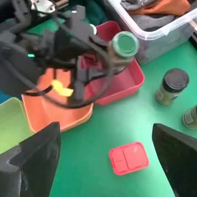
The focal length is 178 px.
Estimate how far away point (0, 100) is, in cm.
50.7
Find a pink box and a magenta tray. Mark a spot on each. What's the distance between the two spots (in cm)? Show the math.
Pink box: at (128, 157), depth ≈ 32.2 cm
Magenta tray: at (124, 82), depth ≈ 45.5 cm
Gap in the image plane ≈ 15.1 cm
Depth gap = 45.5 - 32.2 = 13.3 cm
Distance = √(gap in the image plane² + depth gap²) = √(15.1² + 13.3²) = 20.1 cm
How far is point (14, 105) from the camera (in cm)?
46.3
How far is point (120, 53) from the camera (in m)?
0.294
